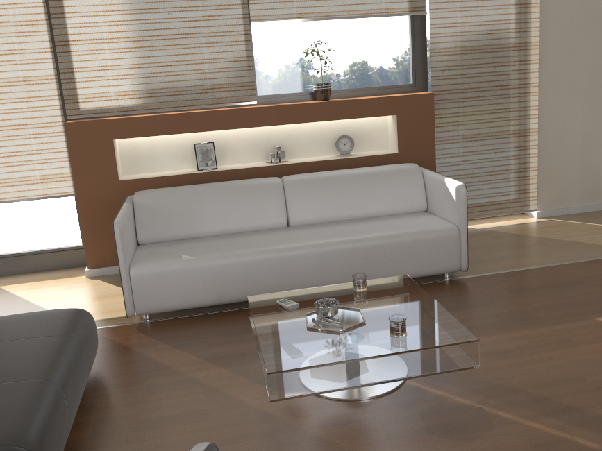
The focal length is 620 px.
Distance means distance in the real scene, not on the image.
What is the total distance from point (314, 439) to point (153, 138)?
317 centimetres

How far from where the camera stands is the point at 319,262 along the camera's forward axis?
3.91 m

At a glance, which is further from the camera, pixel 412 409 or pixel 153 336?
pixel 153 336

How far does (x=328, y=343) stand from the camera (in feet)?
8.74

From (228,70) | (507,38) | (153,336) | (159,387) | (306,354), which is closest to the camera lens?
(306,354)

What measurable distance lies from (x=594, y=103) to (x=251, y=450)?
4516 millimetres

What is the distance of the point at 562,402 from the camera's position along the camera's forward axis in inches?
103

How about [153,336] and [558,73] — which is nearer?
[153,336]

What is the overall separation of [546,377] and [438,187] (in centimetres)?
179

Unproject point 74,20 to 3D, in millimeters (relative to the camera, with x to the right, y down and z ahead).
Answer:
(-1654, -1501, 4521)

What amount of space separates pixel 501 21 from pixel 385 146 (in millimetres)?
1412

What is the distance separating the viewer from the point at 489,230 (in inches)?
208

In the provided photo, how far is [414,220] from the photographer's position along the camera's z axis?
428 cm

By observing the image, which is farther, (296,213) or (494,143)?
(494,143)

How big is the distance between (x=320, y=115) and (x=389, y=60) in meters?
0.88

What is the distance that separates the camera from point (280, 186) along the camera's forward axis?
174 inches

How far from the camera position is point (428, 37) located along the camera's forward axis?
5260mm

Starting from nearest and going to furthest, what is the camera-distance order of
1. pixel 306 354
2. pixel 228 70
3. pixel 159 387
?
pixel 306 354 < pixel 159 387 < pixel 228 70

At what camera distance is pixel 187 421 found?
107 inches

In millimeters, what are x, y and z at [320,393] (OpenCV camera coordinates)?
(79, 678, 2503)

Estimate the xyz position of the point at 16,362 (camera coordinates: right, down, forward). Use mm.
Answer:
(-1187, 571, 2615)

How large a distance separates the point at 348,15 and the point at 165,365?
3073mm

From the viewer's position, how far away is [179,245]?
4126 millimetres
